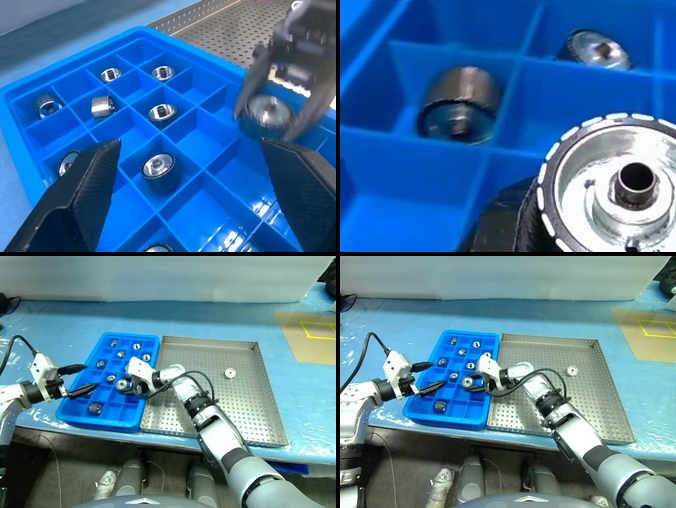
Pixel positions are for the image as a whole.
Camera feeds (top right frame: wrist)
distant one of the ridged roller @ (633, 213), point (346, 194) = point (346, 194)
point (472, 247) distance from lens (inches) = 3
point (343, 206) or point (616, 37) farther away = point (616, 37)
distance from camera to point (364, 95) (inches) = 7
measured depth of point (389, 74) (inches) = 7
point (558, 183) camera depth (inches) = 3
